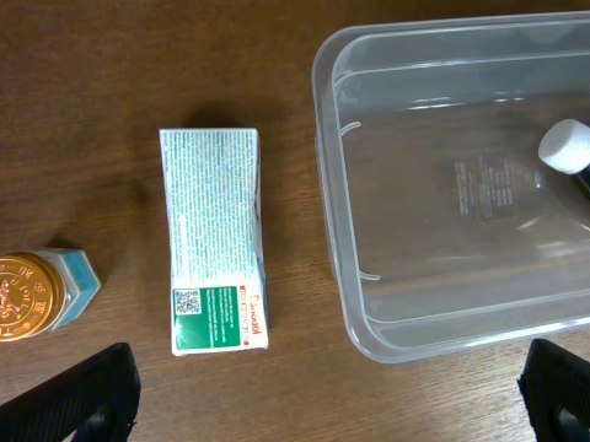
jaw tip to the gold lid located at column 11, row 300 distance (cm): 16.3
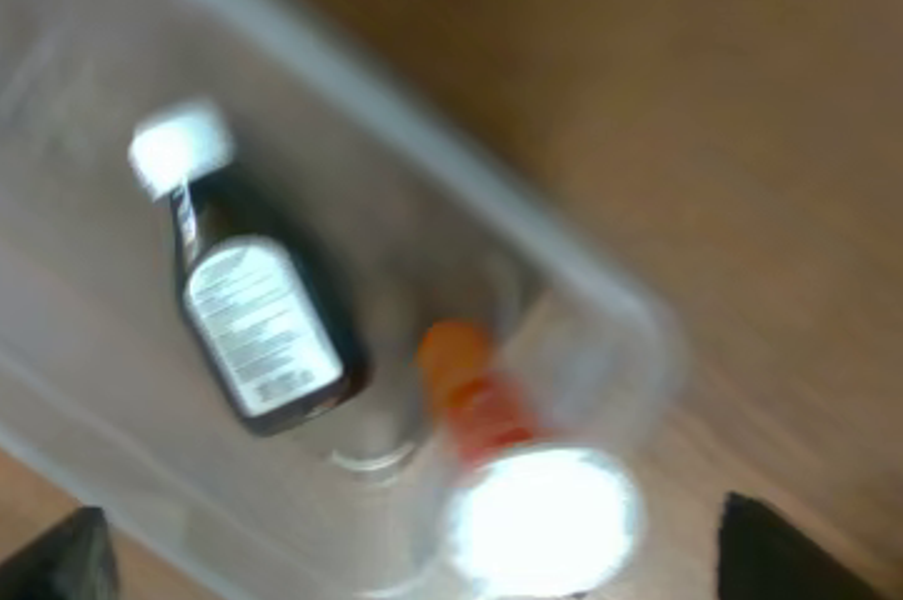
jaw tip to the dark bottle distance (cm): 17.8
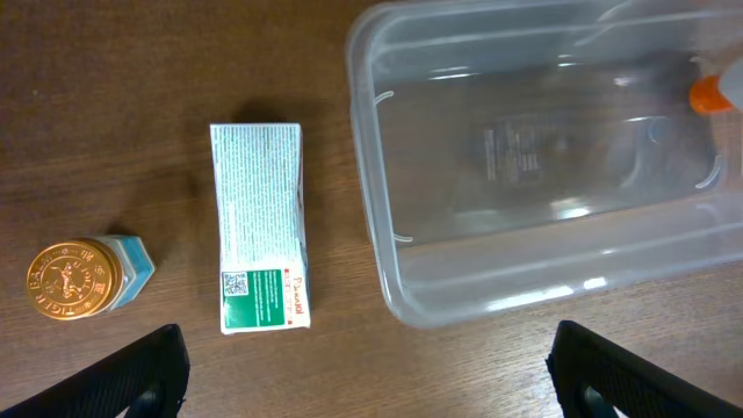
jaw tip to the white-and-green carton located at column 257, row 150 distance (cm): 15.2
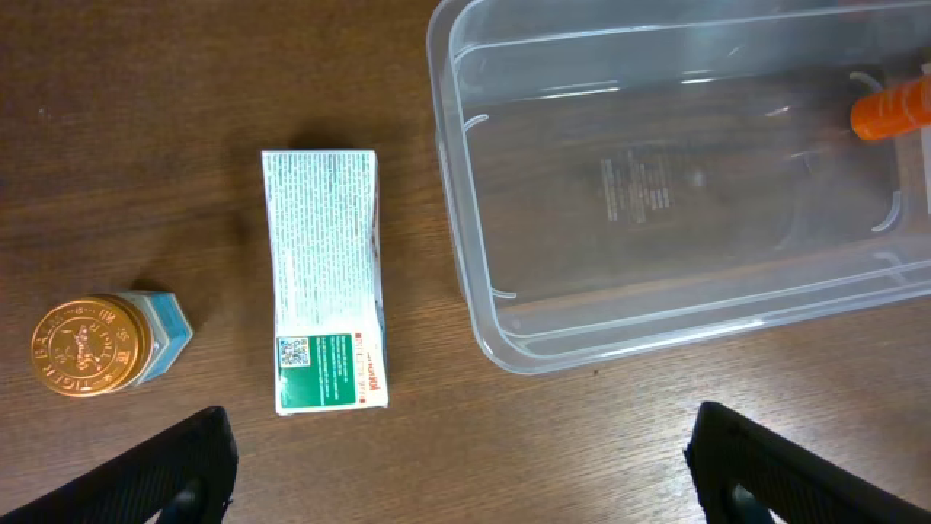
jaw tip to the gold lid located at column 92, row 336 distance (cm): 16.6
